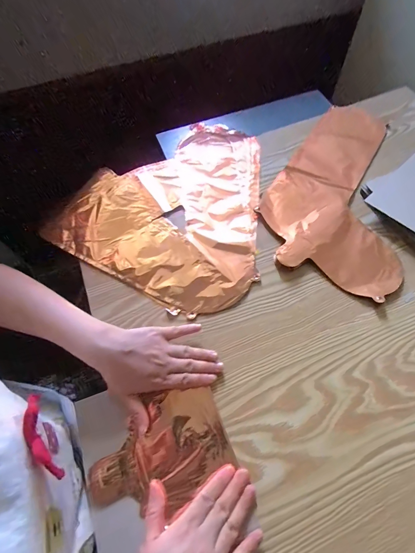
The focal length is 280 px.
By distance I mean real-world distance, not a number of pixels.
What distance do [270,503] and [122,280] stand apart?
1.119 feet

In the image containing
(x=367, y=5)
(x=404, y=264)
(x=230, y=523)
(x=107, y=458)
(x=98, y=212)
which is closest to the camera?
(x=230, y=523)

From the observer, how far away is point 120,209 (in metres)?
0.493

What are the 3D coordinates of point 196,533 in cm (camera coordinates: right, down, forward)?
(-1.0, 25.3, 27.8)

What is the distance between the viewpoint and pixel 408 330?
391mm

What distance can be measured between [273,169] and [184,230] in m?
0.217

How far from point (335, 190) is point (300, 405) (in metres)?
0.371

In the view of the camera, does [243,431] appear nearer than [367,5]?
Yes

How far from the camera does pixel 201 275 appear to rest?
17.09 inches

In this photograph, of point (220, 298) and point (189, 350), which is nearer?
point (189, 350)

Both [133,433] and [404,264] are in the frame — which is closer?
[133,433]

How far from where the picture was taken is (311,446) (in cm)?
33.3

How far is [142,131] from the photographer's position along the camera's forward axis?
0.541 metres

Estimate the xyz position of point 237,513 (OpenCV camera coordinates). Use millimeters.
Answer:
(32, 249, 296)

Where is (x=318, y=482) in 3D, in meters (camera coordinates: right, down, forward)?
(0.125, 0.231, 0.317)

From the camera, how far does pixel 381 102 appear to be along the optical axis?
60.1 centimetres

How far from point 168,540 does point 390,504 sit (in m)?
0.239

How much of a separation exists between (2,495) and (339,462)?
0.327 metres

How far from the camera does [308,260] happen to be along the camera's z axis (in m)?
0.437

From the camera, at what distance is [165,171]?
1.752 feet

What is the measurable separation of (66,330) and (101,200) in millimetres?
259

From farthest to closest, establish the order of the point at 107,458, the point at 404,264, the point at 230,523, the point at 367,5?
the point at 367,5 → the point at 404,264 → the point at 107,458 → the point at 230,523

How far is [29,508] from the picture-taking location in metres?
0.206
